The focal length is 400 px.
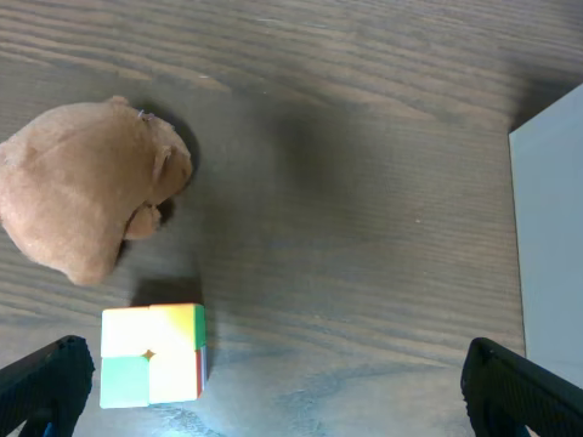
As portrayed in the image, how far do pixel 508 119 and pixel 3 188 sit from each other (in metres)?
0.346

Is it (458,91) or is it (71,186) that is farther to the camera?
(458,91)

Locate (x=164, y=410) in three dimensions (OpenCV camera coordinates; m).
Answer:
(-0.080, 0.120, 0.241)

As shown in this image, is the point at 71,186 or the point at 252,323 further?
the point at 252,323

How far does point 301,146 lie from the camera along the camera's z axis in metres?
0.294

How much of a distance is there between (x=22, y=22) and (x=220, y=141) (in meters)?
0.184

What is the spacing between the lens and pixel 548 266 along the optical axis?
26.7cm

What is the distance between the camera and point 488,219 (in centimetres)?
29.6

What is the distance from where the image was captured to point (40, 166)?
0.185 m

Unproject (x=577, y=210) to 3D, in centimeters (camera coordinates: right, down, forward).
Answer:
(17.0, -0.5, 24.2)

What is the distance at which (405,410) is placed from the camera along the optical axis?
25.7 centimetres

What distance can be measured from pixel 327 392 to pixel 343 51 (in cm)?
25.4

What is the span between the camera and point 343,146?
0.975 feet

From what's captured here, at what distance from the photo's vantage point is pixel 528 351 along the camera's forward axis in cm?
27.4

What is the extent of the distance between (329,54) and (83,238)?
229 millimetres

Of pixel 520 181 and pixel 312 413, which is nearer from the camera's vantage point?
pixel 312 413

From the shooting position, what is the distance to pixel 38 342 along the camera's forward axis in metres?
0.241

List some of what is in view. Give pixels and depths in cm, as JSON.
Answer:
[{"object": "colour cube", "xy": [153, 352], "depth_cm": 20.1}]
